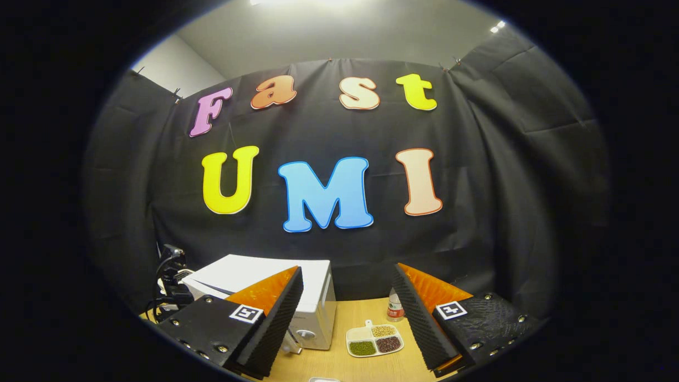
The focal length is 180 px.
Estimate the camera's range to the microwave seen at (315, 290).
A: 344mm
B: 641mm
Answer: A
Range to the small plastic bottle seen at (394, 307)?
A: 397mm
B: 761mm
C: 1458mm
Answer: A
Which one is less deep in the scene, the point at (403, 143) or the food tray seen at (369, 324)?
A: the point at (403, 143)
B: the food tray seen at (369, 324)
Answer: B
Does the gap between the lens and the point at (402, 164) exceed 400mm?
A: No
B: Yes
Answer: B
